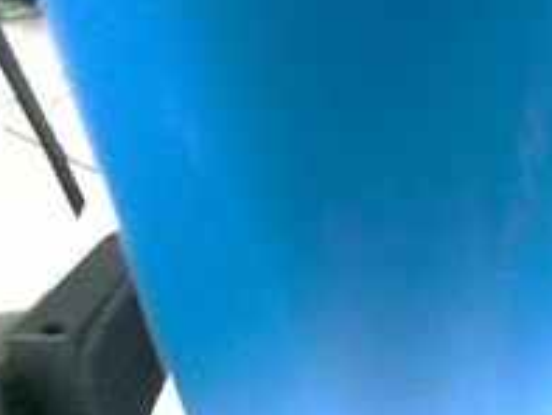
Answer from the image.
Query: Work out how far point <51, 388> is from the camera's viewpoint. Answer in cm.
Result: 7 centimeters
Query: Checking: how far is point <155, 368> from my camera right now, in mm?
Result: 88 millimeters
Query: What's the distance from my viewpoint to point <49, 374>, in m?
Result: 0.07 meters
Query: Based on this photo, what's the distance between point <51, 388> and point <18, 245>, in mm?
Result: 1313 millimeters
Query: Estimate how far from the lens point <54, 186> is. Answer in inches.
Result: 55 inches
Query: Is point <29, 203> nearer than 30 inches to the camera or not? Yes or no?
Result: no
